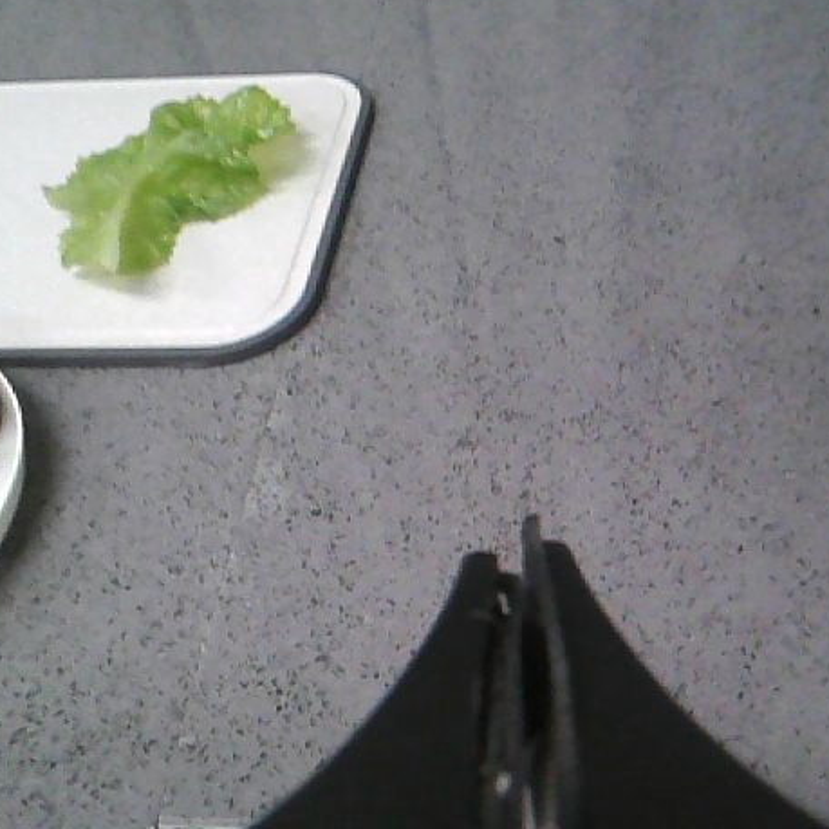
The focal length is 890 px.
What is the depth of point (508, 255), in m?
0.435
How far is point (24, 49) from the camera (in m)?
0.610
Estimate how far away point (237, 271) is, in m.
0.430
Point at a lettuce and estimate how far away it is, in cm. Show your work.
Position in the image: (176, 174)
Edge pixels: (62, 252), (279, 103)
Size in pixels = sqrt((279 - 62)^2 + (252 - 103)^2) = 263 px
Physical size: about 13.6 cm
Depth = focal length * physical size / size in pixels = 890 * 13.6 / 263 = 46.0 cm
